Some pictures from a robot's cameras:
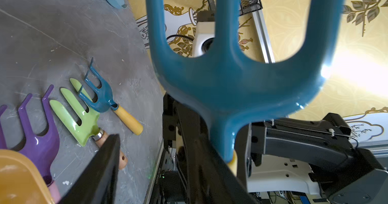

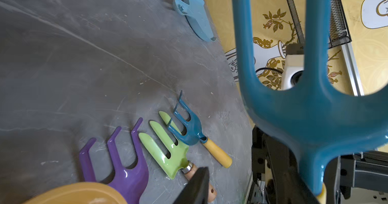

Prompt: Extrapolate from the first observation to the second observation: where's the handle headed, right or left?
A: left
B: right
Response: B

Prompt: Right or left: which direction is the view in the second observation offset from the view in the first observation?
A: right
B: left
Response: B

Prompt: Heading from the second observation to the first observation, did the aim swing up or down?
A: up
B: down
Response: B

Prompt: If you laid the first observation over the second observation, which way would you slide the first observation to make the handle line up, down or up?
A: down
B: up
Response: A

